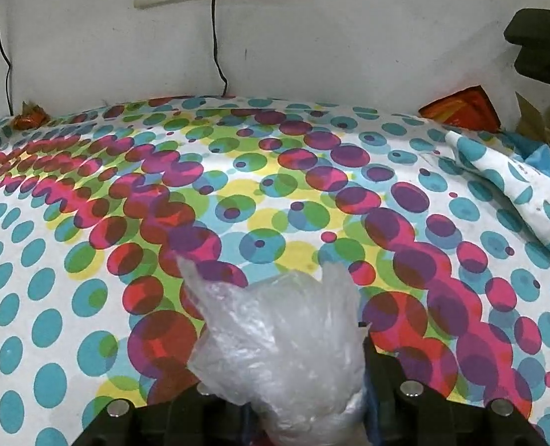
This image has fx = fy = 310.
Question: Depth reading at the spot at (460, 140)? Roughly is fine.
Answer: ~197 millimeters

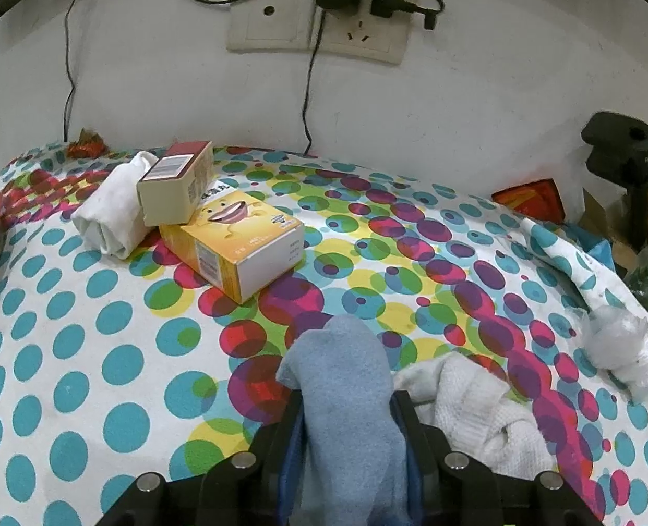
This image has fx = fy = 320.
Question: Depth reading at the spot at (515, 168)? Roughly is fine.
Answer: ~291 millimeters

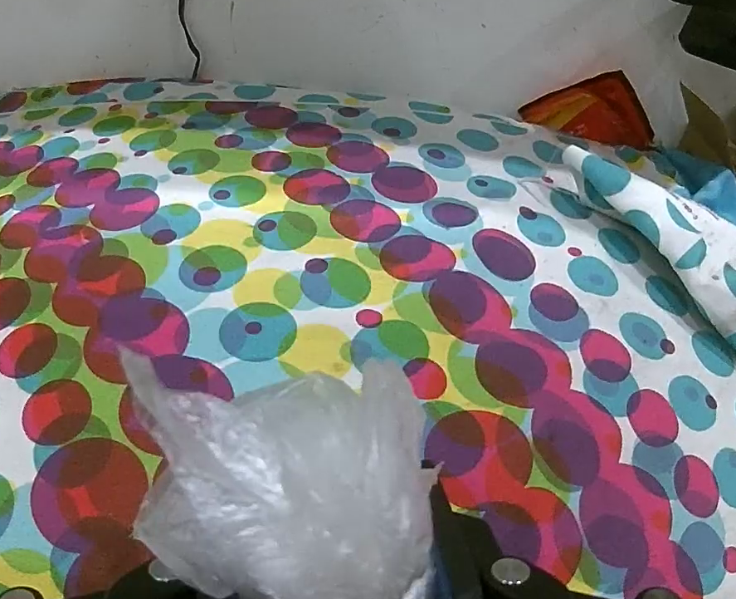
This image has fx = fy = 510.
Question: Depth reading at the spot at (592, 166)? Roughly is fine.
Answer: ~217 millimeters

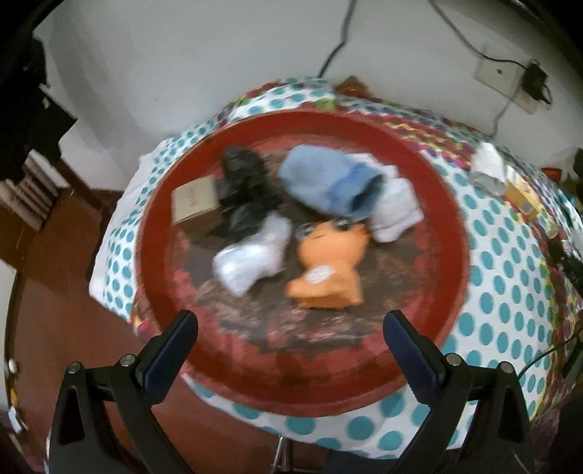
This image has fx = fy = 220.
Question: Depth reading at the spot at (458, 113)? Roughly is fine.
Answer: ~295 millimeters

